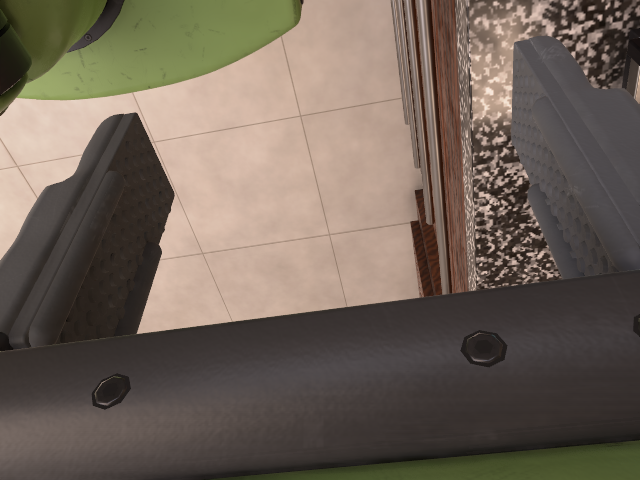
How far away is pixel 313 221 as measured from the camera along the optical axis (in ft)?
5.783

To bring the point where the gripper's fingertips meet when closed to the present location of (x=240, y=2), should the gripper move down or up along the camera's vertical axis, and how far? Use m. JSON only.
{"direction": "up", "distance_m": 0.142}

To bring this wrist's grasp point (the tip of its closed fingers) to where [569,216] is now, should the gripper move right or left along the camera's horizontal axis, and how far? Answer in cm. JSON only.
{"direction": "right", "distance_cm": 4.6}

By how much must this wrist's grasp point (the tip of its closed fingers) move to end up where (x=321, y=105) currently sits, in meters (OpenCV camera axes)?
(0.002, -0.328, 1.364)

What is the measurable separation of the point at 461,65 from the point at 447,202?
43.4cm

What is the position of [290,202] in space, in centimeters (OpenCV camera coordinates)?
(-8.9, -11.3, 171.7)

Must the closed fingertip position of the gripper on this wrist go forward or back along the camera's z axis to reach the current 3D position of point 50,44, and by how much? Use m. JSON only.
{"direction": "forward", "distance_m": 0.190}

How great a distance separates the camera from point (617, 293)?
63mm

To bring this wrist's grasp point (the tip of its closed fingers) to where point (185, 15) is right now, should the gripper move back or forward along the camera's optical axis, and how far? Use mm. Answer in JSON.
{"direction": "forward", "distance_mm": 269}

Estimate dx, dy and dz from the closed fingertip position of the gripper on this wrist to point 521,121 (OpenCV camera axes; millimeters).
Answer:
(47, 2, -12)

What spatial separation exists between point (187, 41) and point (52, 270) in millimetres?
366

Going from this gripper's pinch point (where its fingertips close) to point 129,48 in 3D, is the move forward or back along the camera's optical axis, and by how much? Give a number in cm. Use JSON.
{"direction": "forward", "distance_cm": 28.5}

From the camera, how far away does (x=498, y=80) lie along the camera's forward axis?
0.495 meters

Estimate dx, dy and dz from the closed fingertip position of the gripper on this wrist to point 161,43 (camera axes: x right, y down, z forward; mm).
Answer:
(-123, -119, 282)

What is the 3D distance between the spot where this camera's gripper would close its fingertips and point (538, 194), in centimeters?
5.6

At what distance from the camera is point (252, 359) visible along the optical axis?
6.6 cm

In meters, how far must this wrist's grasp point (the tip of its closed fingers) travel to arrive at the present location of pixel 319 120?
1.423

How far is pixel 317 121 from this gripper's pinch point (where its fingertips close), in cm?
142.4

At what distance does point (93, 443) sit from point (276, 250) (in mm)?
1781

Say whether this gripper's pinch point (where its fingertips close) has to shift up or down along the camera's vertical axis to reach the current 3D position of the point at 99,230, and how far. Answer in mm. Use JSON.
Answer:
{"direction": "down", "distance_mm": 28}
